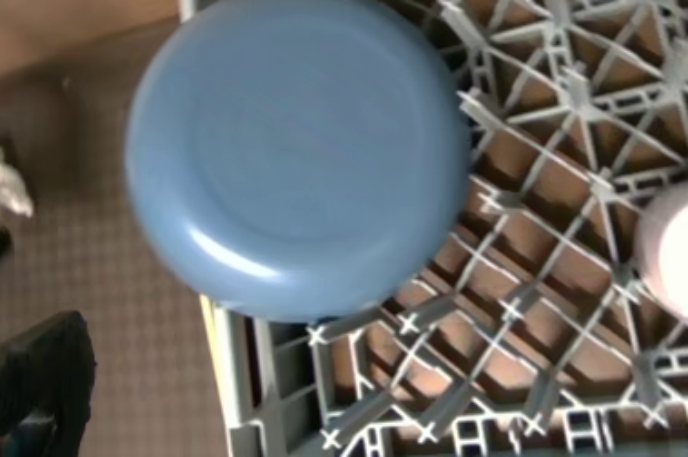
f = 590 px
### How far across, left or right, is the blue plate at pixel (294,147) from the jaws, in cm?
Something like 5.5 cm left.

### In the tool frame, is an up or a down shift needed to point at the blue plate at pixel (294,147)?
It's down.

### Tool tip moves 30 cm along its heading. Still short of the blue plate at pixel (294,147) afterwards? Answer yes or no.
no

